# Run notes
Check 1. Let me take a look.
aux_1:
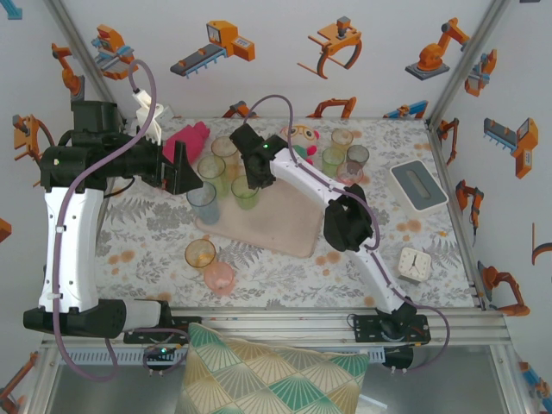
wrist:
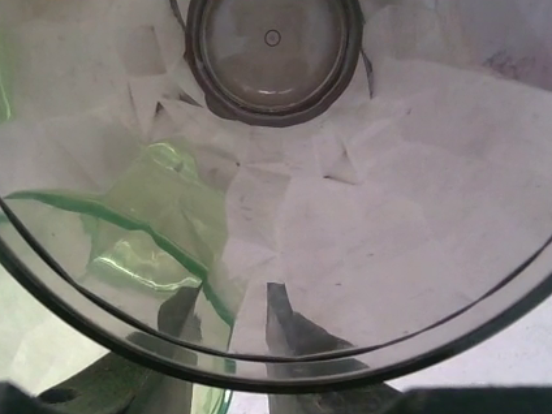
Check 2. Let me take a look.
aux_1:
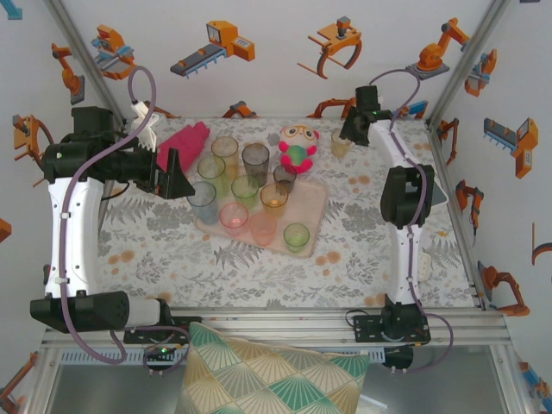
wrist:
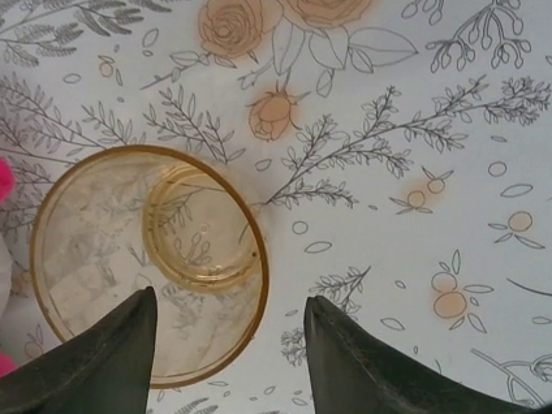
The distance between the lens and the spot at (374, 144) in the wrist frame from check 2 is 20.9 centimetres.
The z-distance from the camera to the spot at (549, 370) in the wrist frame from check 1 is 23.3 centimetres.
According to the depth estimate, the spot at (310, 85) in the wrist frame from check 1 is 19.0 centimetres from the camera.
